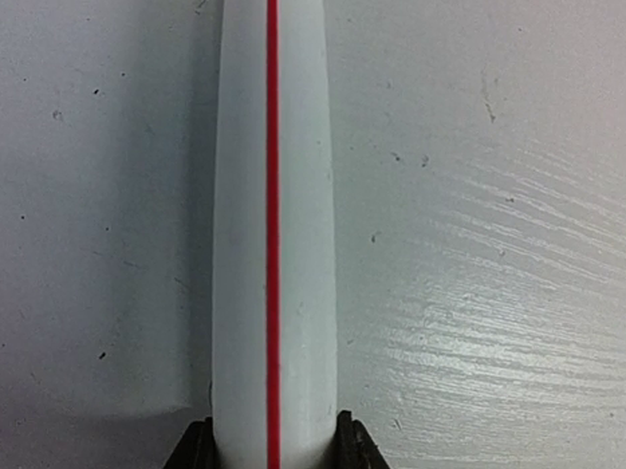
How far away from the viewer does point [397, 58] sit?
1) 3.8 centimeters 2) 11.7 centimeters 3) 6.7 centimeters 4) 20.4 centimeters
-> 2
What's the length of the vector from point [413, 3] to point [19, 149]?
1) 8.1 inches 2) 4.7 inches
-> 2
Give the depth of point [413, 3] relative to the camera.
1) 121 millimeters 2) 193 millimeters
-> 1
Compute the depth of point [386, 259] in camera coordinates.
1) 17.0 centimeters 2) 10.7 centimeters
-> 2
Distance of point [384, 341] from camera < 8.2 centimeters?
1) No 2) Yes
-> 1
